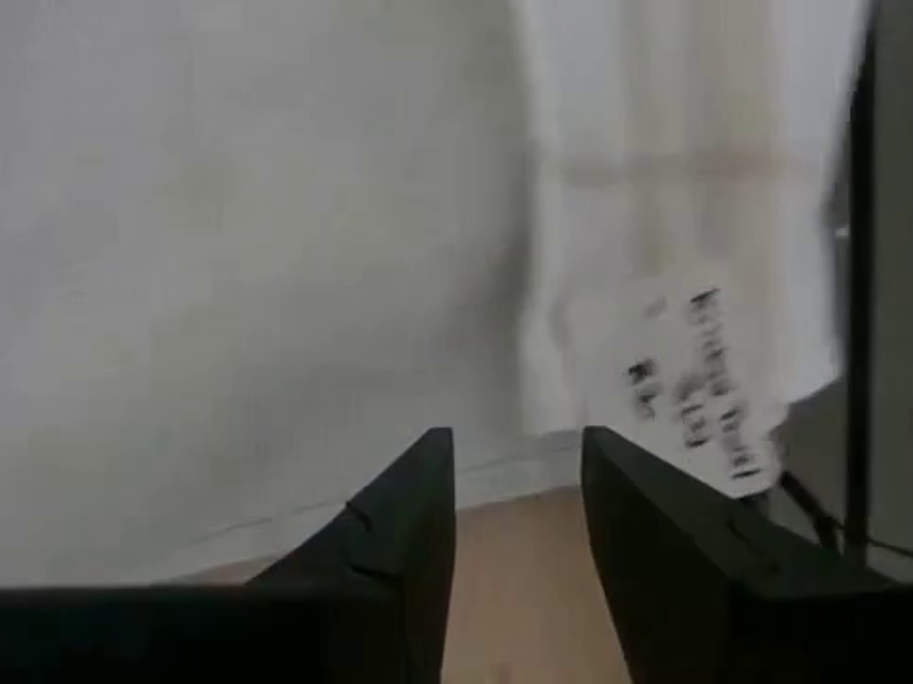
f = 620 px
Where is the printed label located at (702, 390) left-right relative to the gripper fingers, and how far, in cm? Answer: right: 5.0 cm
